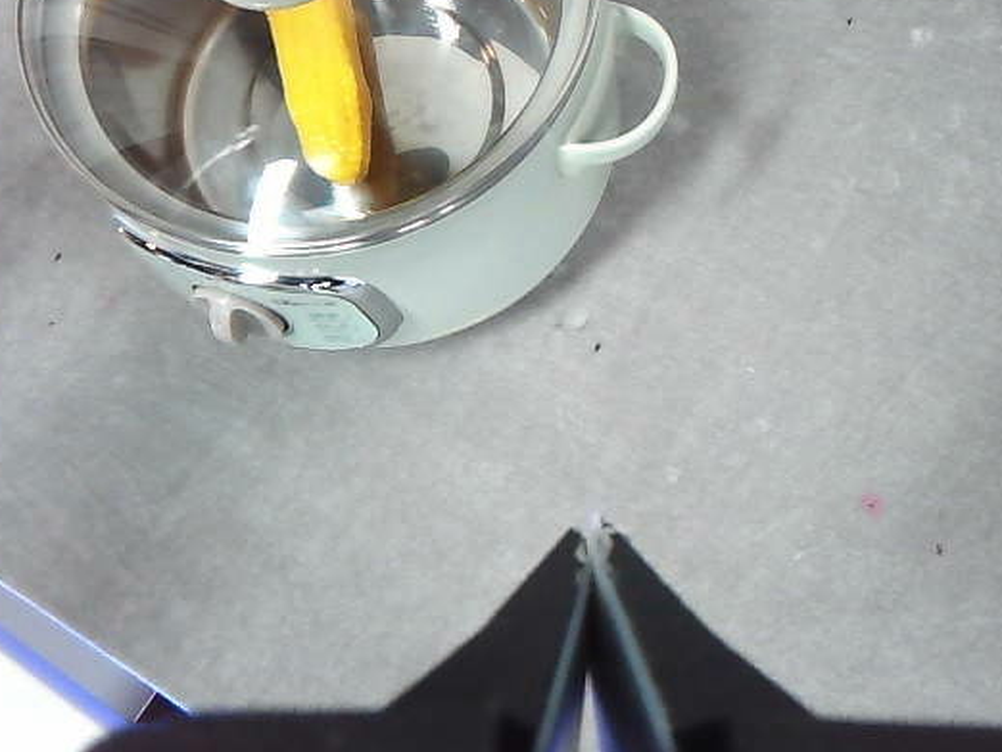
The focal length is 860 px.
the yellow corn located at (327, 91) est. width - 4 cm
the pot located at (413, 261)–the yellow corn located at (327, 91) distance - 8 cm
